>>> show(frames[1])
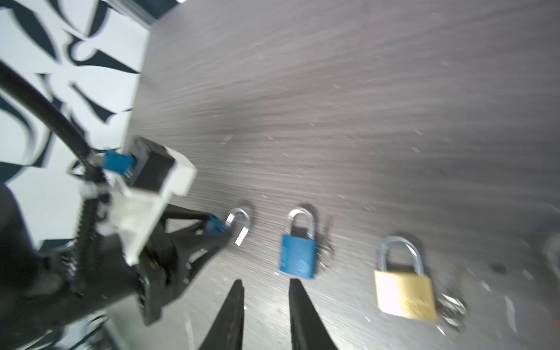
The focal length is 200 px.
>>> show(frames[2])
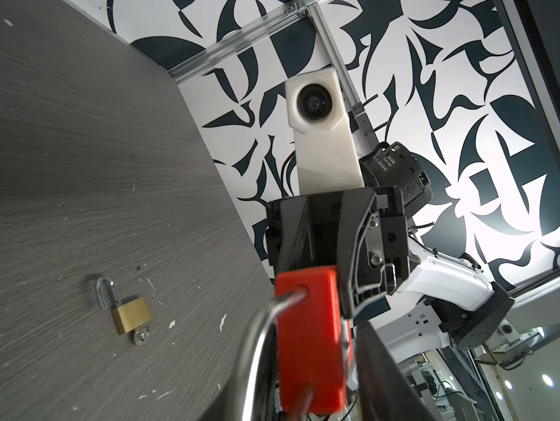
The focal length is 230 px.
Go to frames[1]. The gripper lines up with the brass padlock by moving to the right.
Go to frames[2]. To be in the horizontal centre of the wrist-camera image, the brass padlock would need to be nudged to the right.
